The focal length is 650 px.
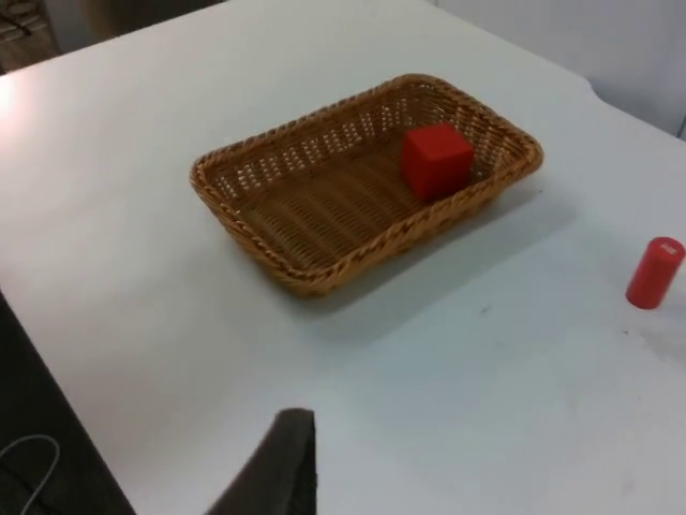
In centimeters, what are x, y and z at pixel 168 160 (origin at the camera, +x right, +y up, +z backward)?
(-18.6, 12.4, -70.4)

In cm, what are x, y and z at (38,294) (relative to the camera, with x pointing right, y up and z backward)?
(-26.3, -1.6, -57.1)

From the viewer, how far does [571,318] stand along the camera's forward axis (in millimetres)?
554

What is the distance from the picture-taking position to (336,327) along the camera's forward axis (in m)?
0.55

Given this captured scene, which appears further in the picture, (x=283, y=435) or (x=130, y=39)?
(x=130, y=39)

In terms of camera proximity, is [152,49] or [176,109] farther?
[152,49]

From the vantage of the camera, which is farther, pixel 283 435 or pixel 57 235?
pixel 57 235

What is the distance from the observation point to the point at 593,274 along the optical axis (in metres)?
0.59

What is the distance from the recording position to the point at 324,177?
0.66 meters

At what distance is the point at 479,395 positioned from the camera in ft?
1.64

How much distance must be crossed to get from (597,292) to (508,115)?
11.02 inches

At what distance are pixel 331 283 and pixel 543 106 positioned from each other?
416mm

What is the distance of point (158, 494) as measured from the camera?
0.45m

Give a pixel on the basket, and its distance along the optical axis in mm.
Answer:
(312,274), 510 mm

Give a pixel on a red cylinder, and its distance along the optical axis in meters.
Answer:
(654, 274), 0.534 meters

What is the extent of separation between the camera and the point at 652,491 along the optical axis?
17.62 inches

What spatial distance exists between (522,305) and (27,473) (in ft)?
3.56

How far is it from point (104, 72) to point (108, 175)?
217mm

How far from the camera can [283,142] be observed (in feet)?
2.06
